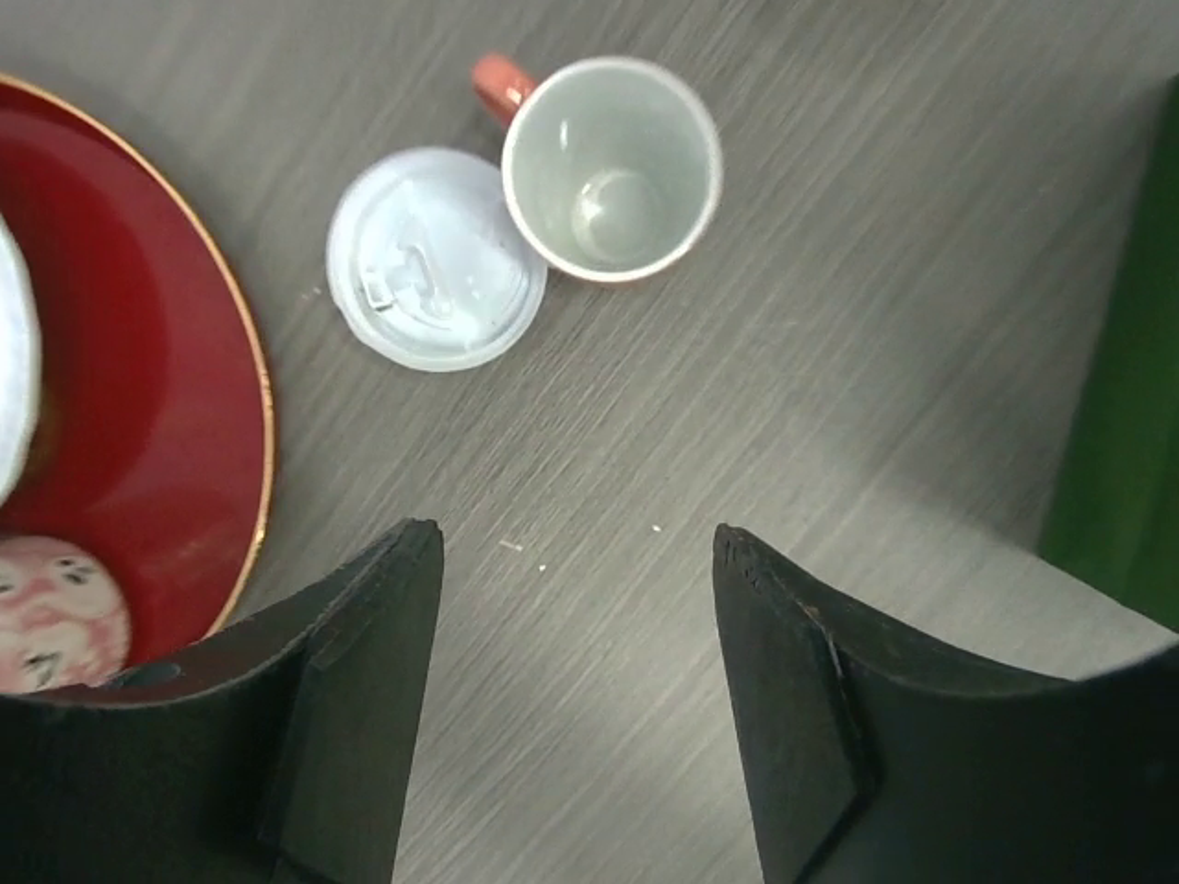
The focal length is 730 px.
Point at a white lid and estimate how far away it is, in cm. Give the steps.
Location: (437, 258)
Edge pixels: (379, 162), (480, 363)
Span in the image = √((480 − 379)² + (363 − 162)²) = 225 px
Physical span ≈ 9.3 cm
Depth = focal length × physical span ÷ span in the image = 730 × 9.3 ÷ 225 = 30.2 cm
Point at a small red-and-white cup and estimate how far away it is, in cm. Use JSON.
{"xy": [612, 170], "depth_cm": 30.3}
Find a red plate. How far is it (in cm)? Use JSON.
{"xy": [166, 369], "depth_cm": 32.8}
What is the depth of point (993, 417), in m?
0.316
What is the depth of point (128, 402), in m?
0.332
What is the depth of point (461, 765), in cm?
35.2
